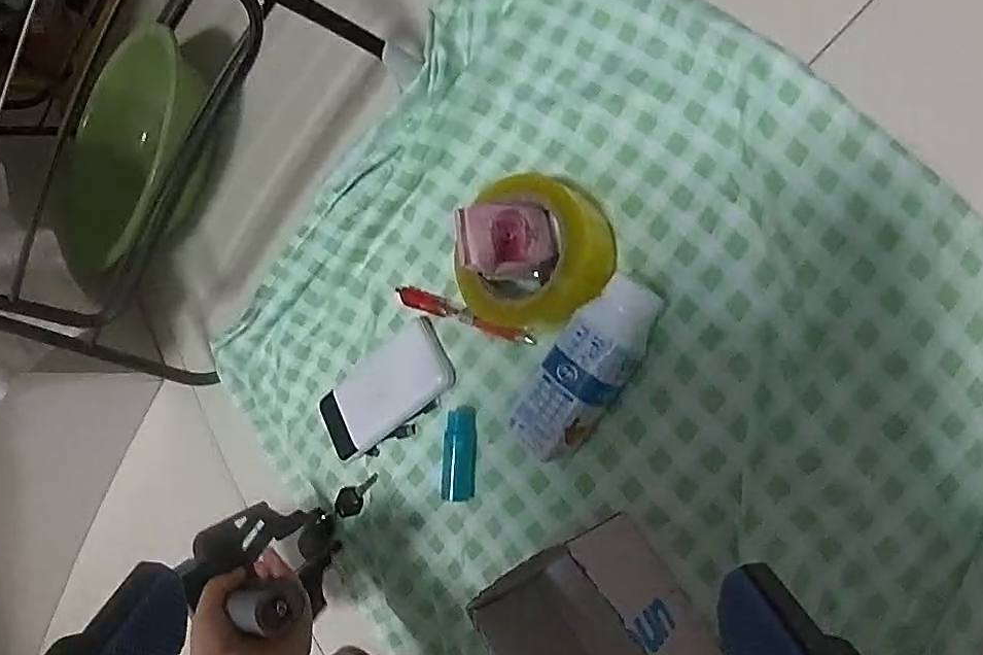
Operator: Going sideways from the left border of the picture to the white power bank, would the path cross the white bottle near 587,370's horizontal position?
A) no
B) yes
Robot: A
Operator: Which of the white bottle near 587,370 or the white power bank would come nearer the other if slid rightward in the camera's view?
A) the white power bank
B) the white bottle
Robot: A
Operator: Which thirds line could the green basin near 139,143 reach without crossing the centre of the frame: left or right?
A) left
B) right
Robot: A
